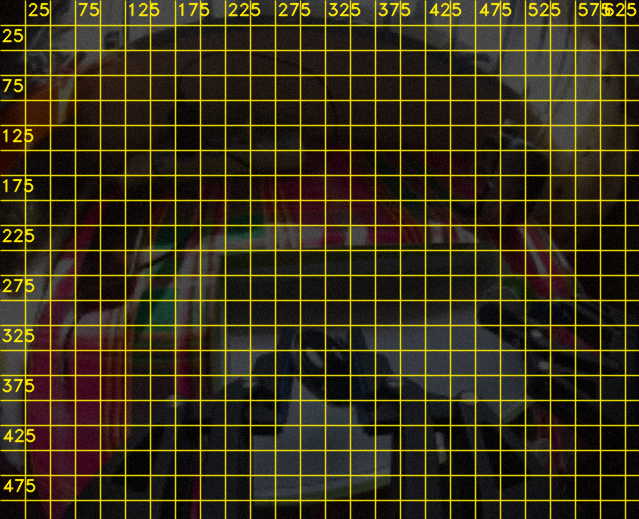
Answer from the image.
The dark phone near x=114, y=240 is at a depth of 17.8 cm.
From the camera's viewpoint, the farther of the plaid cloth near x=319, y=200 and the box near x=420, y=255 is the plaid cloth.
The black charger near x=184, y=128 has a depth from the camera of 23.1 cm.
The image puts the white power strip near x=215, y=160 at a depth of 25.8 cm.
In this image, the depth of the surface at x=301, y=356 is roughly 9.4 cm.
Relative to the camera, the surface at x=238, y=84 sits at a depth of 27.9 cm.
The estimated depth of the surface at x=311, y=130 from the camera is 37.1 cm.
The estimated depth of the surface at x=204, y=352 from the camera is 14.4 cm.
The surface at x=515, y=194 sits 21.9 cm from the camera.
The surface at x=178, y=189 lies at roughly 25.2 cm from the camera.
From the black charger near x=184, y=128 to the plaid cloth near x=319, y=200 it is 19.5 cm.
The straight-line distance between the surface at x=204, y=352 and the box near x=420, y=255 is 17.6 cm.
